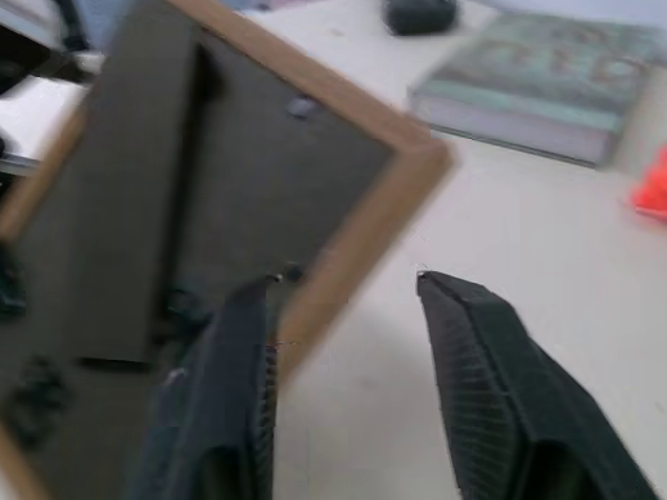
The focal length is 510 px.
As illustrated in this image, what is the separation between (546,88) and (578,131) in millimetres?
64

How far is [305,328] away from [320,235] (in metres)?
0.025

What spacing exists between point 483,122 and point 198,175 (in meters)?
0.346

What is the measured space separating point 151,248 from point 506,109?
14.10 inches

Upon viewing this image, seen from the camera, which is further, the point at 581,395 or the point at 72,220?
the point at 72,220

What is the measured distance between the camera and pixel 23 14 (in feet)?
0.595

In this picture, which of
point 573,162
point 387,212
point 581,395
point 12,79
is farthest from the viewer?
point 573,162

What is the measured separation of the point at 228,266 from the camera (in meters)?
0.147

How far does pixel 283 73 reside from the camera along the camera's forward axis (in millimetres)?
149

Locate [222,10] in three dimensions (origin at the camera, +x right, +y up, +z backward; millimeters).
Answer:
(-36, 78, -161)

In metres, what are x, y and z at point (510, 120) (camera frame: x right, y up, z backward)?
(0.148, 0.109, -0.430)

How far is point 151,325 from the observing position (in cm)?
15.0

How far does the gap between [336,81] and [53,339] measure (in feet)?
0.418

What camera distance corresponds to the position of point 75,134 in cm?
17.2

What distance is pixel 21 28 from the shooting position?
182 mm

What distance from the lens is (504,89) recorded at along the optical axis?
0.447m

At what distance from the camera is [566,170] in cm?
41.6

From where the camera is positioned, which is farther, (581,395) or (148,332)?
(148,332)

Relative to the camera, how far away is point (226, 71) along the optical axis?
0.158 m

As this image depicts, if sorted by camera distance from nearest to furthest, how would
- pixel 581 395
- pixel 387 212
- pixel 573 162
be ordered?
pixel 581 395
pixel 387 212
pixel 573 162

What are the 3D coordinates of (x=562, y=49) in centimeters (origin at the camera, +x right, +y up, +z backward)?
(22.6, 19.8, -50.9)

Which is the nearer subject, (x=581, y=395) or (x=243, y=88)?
(x=581, y=395)

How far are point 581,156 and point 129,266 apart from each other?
0.373m
